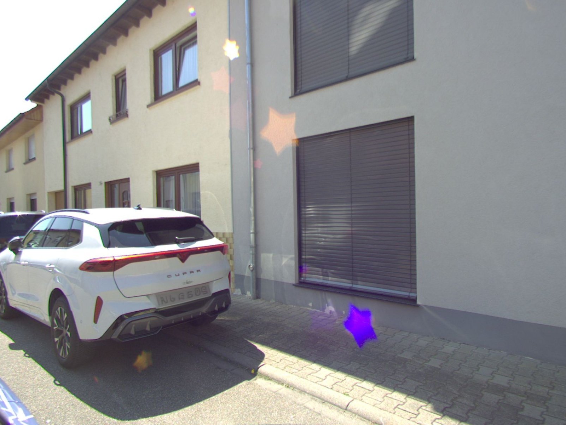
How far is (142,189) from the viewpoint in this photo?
28.8ft

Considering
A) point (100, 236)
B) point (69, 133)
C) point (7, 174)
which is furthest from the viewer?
point (7, 174)

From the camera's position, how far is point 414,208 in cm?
436

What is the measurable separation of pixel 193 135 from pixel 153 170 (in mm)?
1817

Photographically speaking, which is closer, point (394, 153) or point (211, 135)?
point (394, 153)

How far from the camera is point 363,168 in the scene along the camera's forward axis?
4.83 m

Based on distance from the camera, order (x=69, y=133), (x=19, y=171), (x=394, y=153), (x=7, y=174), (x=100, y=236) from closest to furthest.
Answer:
1. (x=100, y=236)
2. (x=394, y=153)
3. (x=69, y=133)
4. (x=19, y=171)
5. (x=7, y=174)

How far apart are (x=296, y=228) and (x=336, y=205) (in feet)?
2.48

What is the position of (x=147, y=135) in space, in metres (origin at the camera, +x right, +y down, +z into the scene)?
(-3.32, -1.84, 8.61)

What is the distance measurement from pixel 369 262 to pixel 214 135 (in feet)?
12.6

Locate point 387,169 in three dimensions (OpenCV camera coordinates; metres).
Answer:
(1.35, -0.53, 4.55)

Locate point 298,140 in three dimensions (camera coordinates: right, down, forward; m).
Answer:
(0.24, -1.10, 5.55)

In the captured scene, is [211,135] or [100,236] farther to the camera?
[211,135]

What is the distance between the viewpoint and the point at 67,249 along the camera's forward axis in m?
3.59

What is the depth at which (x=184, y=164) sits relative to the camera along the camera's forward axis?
24.6ft

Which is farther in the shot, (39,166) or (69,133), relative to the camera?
(39,166)

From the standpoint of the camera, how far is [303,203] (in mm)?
5423

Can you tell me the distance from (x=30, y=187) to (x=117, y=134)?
392 inches

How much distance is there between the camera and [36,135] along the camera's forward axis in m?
15.7

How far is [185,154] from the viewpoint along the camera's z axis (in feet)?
24.6

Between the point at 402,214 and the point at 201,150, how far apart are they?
4279 millimetres

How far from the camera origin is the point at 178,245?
3.68m

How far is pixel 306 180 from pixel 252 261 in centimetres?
160
